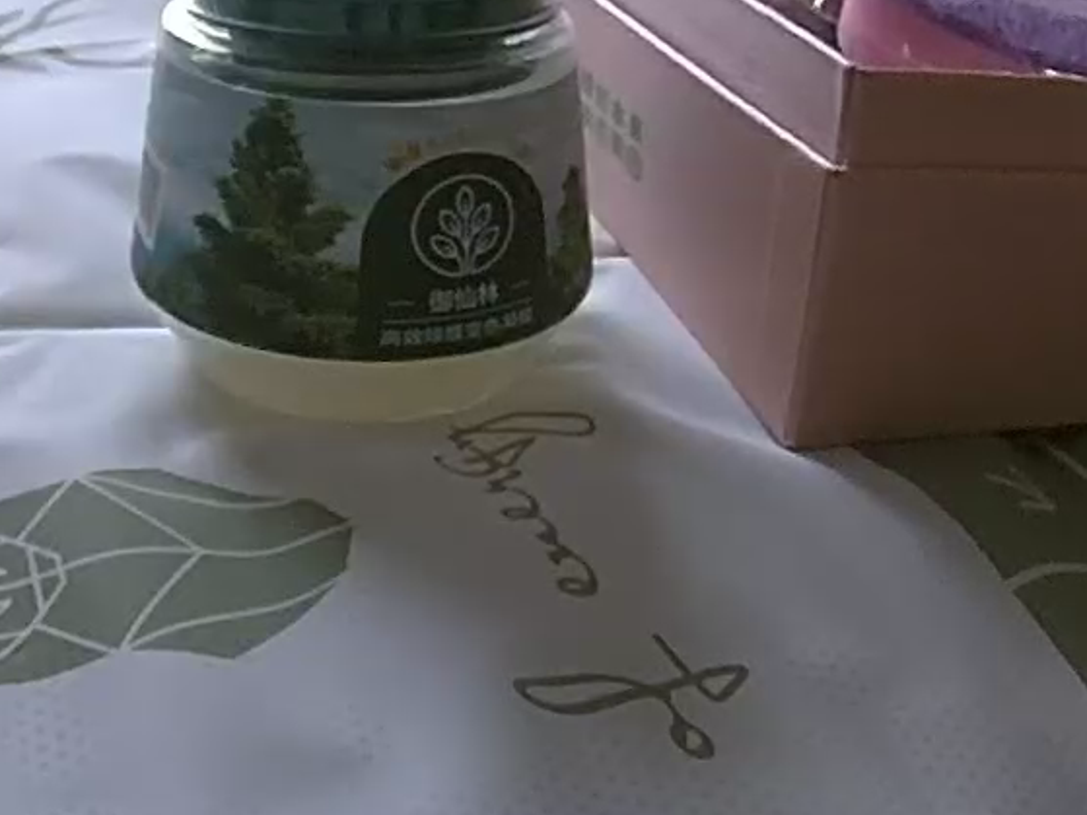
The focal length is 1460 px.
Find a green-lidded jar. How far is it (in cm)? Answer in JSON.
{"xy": [364, 156], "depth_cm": 22.5}
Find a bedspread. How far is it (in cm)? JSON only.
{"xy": [391, 631], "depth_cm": 20.3}
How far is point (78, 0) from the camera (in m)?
0.464
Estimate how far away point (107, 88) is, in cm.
38.6
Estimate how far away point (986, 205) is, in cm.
21.7
